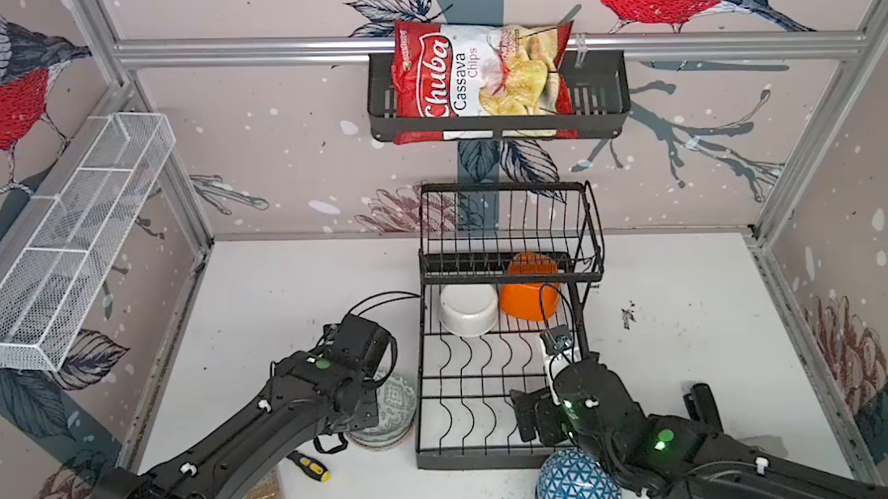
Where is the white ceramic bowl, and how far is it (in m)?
(463, 309), 1.022 m
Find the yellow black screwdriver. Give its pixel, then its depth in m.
(309, 465), 0.894 m
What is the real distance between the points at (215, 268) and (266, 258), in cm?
10.4
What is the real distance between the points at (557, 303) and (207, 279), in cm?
68.8
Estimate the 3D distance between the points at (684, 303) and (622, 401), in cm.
57.3
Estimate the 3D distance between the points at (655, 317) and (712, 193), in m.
0.317
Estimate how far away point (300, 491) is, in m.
0.898
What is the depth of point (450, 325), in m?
1.038
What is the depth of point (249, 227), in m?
1.263
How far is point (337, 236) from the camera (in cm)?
126.3
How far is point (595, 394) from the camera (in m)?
0.590
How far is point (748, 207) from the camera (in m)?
1.229
